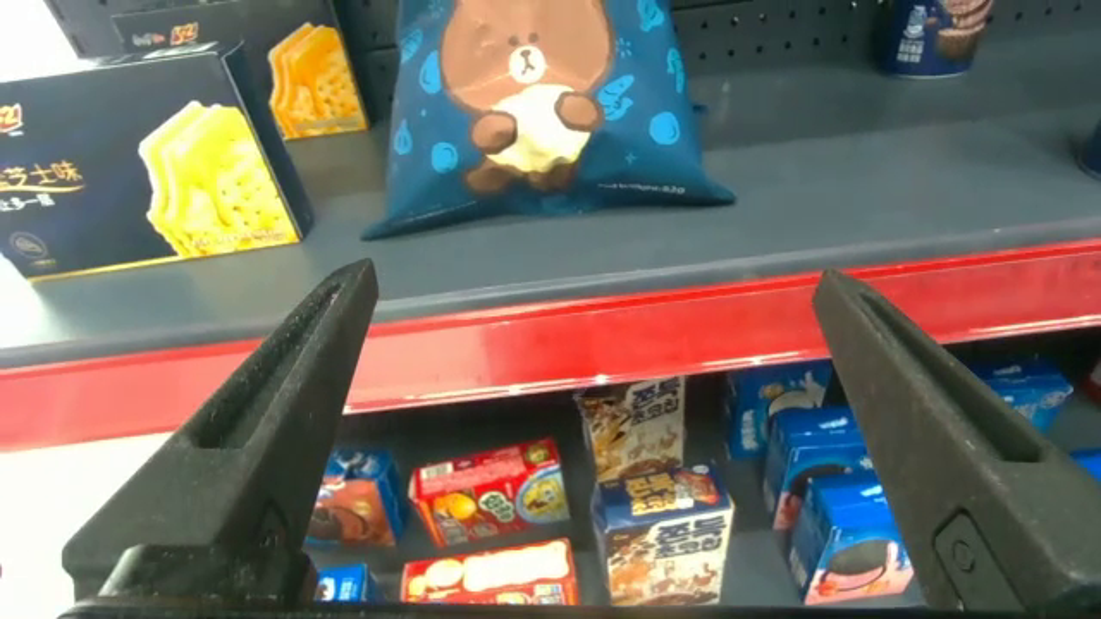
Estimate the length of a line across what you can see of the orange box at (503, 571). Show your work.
Actual size ≈ 15.7 cm
Endpoints: (403, 571), (575, 571)
Size in pixels = 575 - 403 = 172 px
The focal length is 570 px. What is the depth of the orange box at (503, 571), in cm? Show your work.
Depth = focal length · actual size / size in pixels = 570 · 15.7 / 172 = 52.0 cm
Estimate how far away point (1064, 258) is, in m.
0.271
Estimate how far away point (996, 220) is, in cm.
27.9
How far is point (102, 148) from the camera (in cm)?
29.1
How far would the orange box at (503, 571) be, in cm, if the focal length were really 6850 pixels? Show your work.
Depth = focal length · actual size / size in pixels = 6850 · 15.7 / 172 = 625.3 cm
